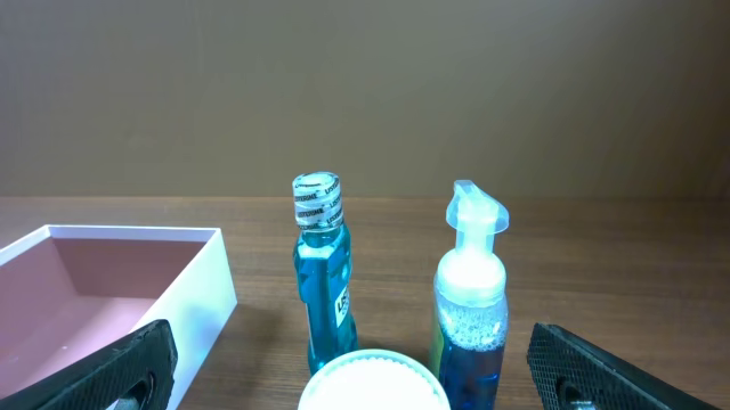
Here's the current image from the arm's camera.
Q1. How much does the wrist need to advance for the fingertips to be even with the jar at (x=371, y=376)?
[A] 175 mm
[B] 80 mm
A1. B

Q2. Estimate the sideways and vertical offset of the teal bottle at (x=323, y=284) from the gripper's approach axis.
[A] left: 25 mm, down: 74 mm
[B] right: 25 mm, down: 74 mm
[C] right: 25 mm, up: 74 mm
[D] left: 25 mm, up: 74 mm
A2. A

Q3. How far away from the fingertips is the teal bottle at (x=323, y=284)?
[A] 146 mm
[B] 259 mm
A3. A

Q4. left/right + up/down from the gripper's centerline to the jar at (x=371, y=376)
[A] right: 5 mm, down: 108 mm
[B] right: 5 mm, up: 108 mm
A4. A

